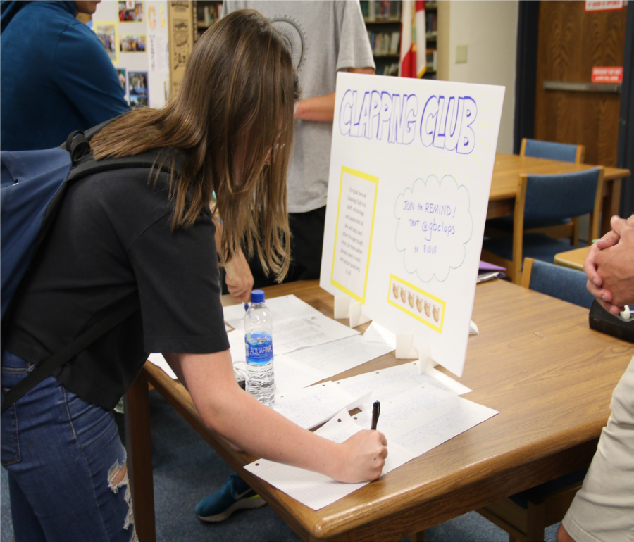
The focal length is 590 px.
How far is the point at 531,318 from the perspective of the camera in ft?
4.70

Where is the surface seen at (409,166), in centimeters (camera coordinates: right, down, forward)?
(19, -22, 123)

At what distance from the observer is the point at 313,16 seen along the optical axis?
5.84ft

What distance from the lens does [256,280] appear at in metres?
1.83

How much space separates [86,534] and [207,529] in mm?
1040

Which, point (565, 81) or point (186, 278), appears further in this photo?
point (565, 81)

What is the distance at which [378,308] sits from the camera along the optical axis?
1.36 meters

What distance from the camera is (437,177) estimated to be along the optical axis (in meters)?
1.15

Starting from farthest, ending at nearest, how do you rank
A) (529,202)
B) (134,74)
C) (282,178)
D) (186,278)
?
(134,74) → (529,202) → (282,178) → (186,278)

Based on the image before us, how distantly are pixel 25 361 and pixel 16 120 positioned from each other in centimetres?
105

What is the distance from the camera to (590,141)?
492 centimetres

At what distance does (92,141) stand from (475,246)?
664 millimetres

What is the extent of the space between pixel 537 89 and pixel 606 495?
5.09 metres

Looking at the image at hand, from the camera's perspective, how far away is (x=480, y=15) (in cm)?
528

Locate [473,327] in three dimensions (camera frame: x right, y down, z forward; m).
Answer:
(0.36, 0.13, 1.35)

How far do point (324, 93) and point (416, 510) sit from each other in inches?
53.9

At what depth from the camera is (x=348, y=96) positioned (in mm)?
1439

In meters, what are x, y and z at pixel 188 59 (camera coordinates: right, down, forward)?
(-0.20, -0.33, 0.93)

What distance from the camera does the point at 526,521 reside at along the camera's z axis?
1198 mm

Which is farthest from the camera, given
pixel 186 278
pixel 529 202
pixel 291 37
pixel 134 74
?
pixel 134 74

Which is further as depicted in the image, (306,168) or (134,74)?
(134,74)

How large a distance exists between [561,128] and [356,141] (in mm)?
4378

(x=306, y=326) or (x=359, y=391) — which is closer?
(x=359, y=391)
